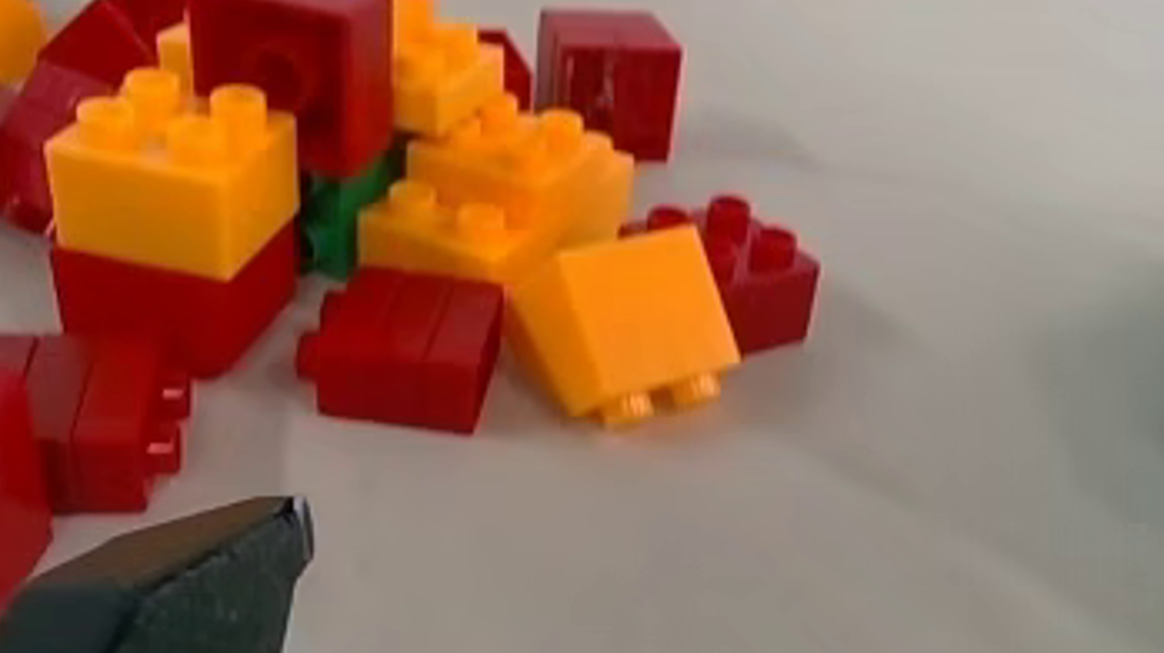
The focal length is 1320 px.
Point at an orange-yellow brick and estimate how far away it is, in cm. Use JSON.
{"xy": [622, 321], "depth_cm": 23.9}
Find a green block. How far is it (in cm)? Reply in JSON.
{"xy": [331, 204], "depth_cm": 25.0}
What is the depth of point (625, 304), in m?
0.240
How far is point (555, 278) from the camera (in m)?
0.238
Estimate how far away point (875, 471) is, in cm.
25.4
